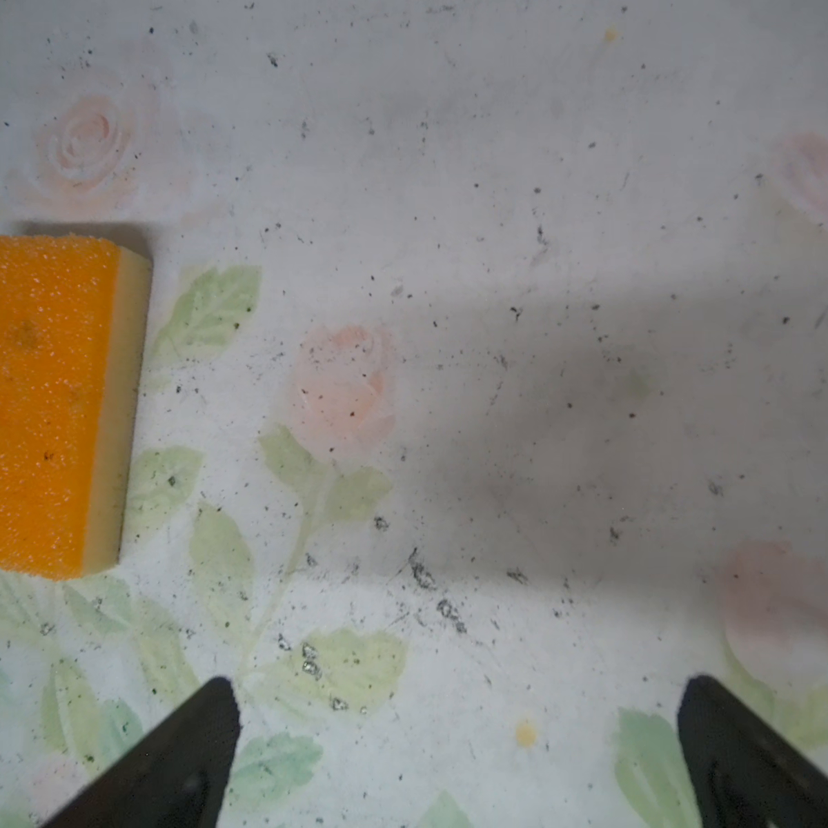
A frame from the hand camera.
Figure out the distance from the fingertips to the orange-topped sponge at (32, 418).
approx 0.183 meters
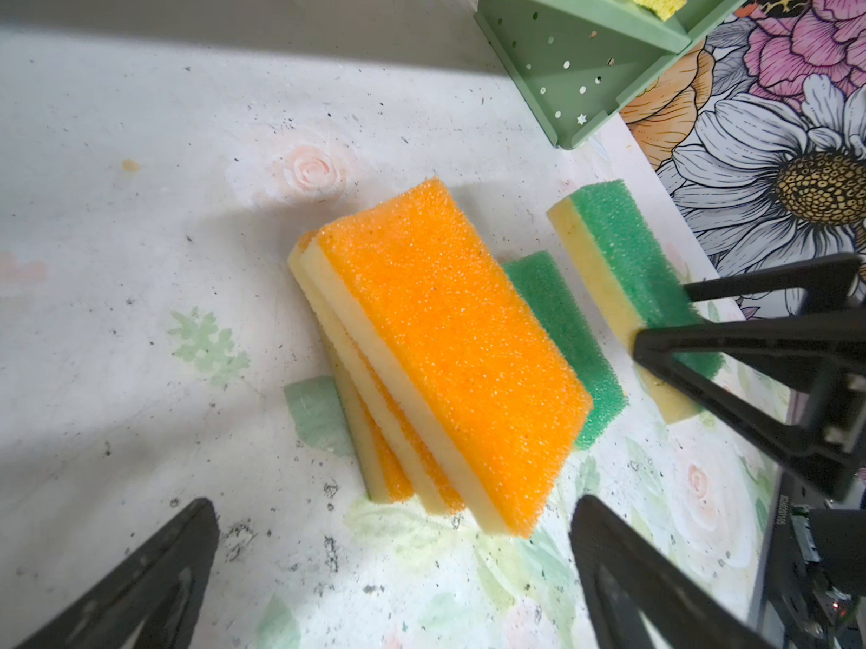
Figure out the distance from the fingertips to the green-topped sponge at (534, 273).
approx 0.197 meters
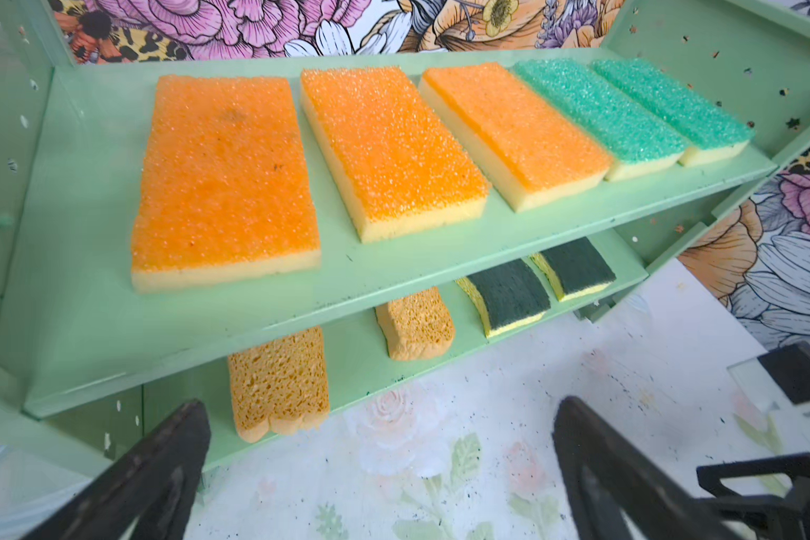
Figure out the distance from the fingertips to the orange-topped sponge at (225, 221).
approx 0.093 meters
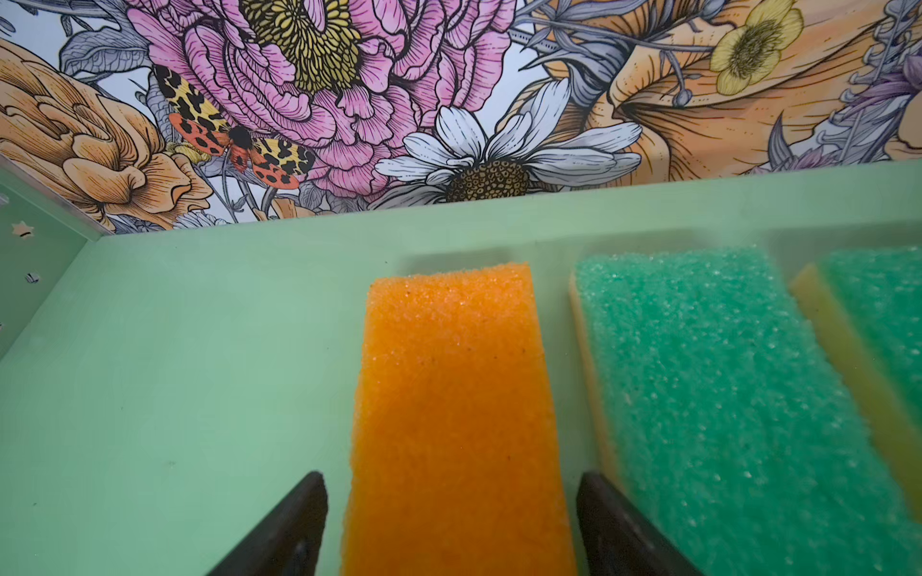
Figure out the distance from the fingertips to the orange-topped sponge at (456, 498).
approx 0.004 meters
